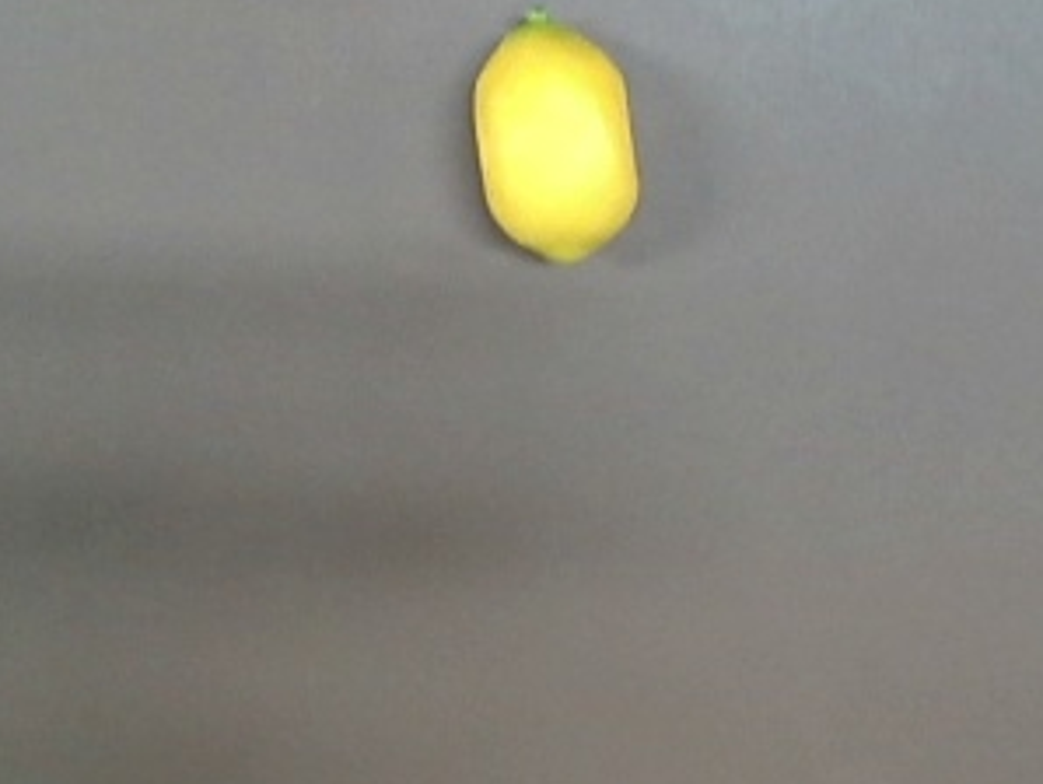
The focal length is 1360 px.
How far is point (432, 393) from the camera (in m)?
0.560
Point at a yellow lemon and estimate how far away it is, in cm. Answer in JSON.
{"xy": [554, 148], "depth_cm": 47.4}
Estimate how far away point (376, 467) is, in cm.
56.7
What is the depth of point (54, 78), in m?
0.529
